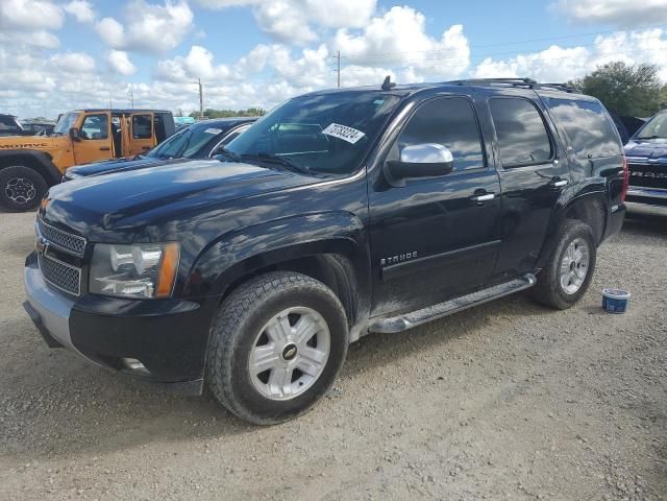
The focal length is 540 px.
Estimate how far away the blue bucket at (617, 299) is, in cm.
474.6
